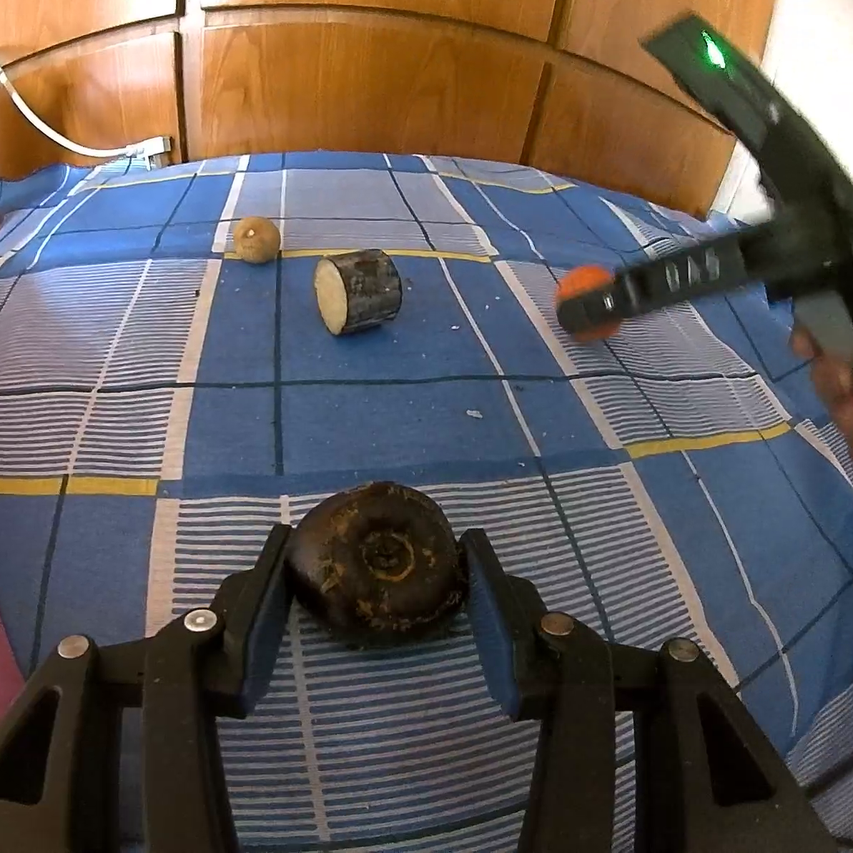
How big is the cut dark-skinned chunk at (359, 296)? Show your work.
Physical span ~ 3.4 cm
Endpoints: (351, 251), (366, 329)
Span in pixels = sqrt((366 - 351)**2 + (329 - 251)**2) = 79 px
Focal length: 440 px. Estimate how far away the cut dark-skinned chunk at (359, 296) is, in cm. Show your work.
Distance = focal length * physical span / span in pixels = 440 * 3.4 / 79 = 18.9 cm
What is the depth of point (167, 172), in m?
0.323
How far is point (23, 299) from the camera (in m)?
0.185
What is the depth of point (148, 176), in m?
0.316
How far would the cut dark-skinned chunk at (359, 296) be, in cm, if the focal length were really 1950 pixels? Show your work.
Distance = focal length * physical span / span in pixels = 1950 * 3.4 / 79 = 83.9 cm
